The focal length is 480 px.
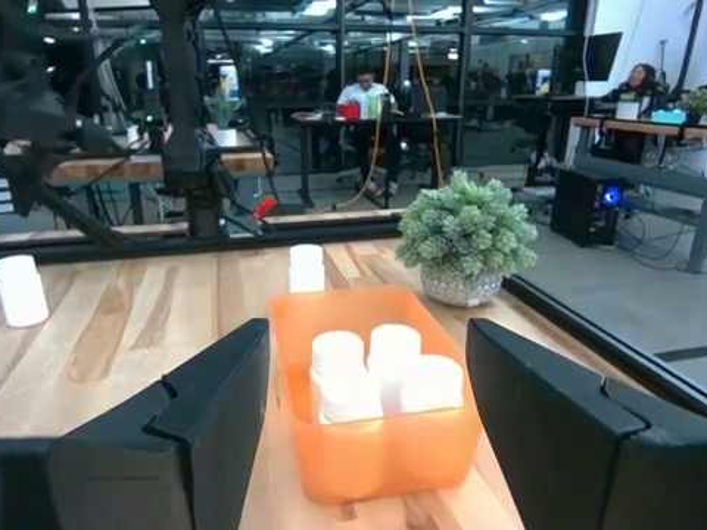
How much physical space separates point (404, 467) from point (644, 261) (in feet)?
11.83

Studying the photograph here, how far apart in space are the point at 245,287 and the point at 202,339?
13.8 cm

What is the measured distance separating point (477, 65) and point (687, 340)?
2.95 m

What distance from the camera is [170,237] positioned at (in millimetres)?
741

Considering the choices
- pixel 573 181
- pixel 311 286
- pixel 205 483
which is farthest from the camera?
pixel 573 181

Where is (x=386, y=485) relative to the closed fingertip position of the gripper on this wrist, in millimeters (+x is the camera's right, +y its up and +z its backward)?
(15, -121, -194)

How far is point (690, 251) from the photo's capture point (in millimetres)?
3398

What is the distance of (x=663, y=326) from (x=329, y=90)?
117.35 inches

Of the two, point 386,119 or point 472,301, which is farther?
point 386,119

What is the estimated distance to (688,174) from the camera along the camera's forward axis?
126.57 inches

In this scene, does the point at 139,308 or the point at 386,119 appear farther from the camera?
the point at 386,119

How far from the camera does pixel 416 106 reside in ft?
13.85

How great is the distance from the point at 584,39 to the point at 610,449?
478.5 cm

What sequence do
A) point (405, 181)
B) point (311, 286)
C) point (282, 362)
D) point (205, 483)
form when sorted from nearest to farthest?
1. point (205, 483)
2. point (282, 362)
3. point (311, 286)
4. point (405, 181)

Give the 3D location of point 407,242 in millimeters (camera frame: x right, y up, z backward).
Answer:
(61, 26, -555)

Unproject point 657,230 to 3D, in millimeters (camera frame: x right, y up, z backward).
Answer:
(2286, 261, -3679)

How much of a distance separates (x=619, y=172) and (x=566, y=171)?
349 millimetres

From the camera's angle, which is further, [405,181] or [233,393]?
[405,181]

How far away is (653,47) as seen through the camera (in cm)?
415.4

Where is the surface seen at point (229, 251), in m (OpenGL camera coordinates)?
(-0.197, 0.022, -0.745)

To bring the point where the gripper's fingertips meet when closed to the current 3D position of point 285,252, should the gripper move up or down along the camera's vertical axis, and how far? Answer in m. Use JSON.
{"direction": "up", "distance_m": 0.038}

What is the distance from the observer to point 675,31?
4054 mm

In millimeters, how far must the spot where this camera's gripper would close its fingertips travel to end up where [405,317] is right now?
337

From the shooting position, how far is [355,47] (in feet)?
13.08

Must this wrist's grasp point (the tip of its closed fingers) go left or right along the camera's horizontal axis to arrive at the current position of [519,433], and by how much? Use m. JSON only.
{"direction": "right", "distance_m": 0.024}

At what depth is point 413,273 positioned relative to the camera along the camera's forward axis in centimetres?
66.6

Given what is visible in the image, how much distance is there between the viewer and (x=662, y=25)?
4088 mm
